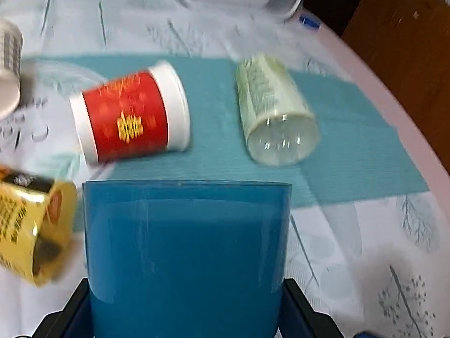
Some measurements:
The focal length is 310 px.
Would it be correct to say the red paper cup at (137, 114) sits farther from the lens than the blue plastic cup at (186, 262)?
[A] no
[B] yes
B
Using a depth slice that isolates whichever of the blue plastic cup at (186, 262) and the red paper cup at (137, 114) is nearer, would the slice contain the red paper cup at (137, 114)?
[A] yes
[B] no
B
